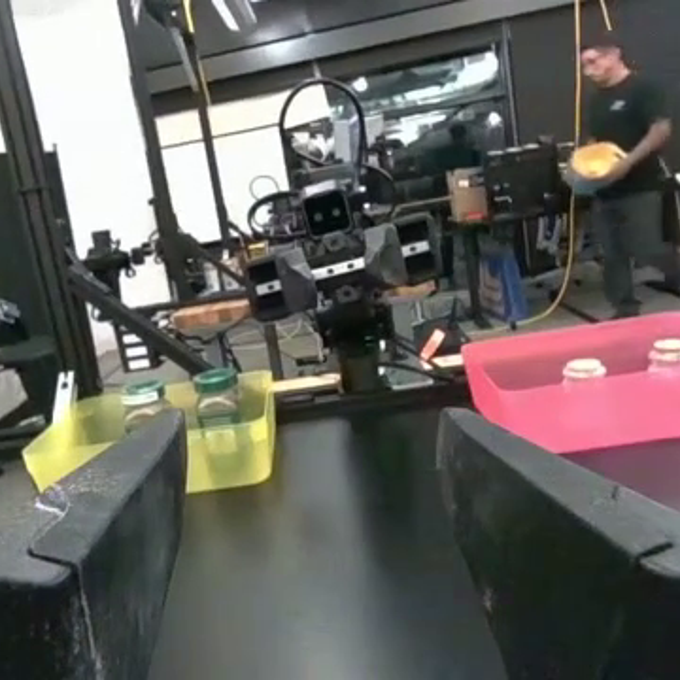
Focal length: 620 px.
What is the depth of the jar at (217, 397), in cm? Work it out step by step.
Actual size ≈ 5.7 cm
Edge pixels: (214, 369), (220, 425)
Apparent size = √((220 - 214)² + (425 - 369)²) = 56 px
Distance = focal length × actual size / apparent size = 620 × 5.7 / 56 = 63.1 cm
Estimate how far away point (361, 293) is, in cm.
62.6
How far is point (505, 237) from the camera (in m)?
4.081
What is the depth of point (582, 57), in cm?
409.6
